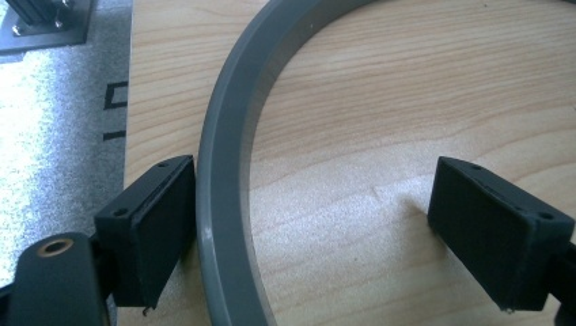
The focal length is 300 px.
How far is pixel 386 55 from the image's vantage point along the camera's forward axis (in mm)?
140

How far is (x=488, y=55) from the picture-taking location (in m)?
0.140

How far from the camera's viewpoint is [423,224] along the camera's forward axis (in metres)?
0.103

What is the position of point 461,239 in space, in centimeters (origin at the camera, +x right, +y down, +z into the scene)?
(4.6, 2.1, 7.9)

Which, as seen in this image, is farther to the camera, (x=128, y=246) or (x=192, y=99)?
(x=192, y=99)

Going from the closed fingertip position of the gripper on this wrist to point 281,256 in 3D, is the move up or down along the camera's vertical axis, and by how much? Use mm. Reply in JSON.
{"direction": "down", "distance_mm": 29}

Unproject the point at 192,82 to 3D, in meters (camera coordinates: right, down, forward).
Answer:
(-0.043, -0.036, 0.131)

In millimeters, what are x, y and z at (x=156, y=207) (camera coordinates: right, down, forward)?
(-31, 10, 70)

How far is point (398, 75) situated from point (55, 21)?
138.5 cm

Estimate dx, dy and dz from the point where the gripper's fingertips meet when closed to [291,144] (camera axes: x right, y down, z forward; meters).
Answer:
(-0.009, -0.009, 0.005)

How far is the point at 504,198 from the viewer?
66 millimetres

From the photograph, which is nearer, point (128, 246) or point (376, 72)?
point (128, 246)

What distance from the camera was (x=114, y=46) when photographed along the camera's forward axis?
1015 millimetres

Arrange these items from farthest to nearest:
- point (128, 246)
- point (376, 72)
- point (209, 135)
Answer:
point (376, 72) > point (209, 135) > point (128, 246)

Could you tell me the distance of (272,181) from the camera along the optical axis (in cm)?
11.0

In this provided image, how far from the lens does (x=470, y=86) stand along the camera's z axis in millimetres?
131

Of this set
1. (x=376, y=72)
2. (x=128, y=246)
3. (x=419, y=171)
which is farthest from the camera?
(x=376, y=72)

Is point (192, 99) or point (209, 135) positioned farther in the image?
point (192, 99)

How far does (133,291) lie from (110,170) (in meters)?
0.857

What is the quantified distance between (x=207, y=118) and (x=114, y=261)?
45 millimetres

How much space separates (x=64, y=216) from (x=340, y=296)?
86.7 cm

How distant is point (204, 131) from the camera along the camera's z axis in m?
0.087

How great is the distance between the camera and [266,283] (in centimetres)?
9.4

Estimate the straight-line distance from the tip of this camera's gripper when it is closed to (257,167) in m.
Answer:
0.021

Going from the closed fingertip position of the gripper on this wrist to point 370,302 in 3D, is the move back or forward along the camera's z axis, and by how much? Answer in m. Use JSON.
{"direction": "back", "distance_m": 0.020}

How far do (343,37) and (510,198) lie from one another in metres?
0.108

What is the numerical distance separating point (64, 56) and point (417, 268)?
1.268 m
